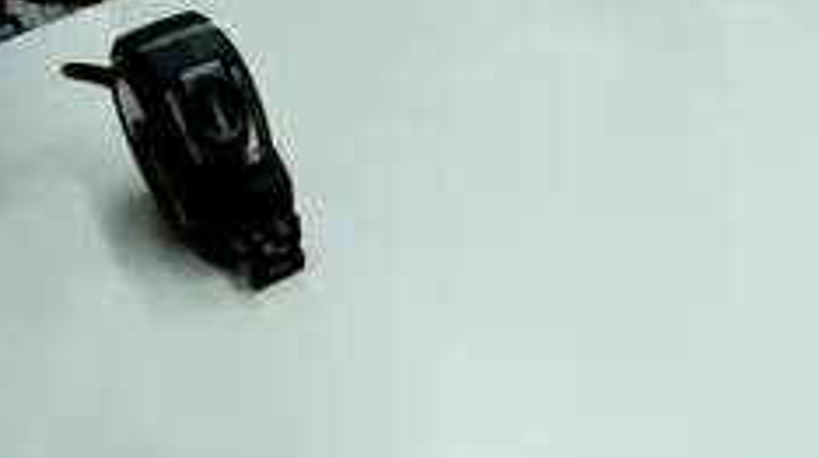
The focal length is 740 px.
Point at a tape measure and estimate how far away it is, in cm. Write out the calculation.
Position in the image: (204, 131)
Endpoints: (131, 33), (296, 272)
Span in the image = sqrt((296 - 131)^2 + (272 - 33)^2) = 290 px
True span: about 11.3 cm
Distance = focal length * true span / span in the image = 740 * 11.3 / 290 = 28.8 cm
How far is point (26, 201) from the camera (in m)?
0.348
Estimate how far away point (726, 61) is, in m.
0.390
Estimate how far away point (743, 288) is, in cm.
24.9
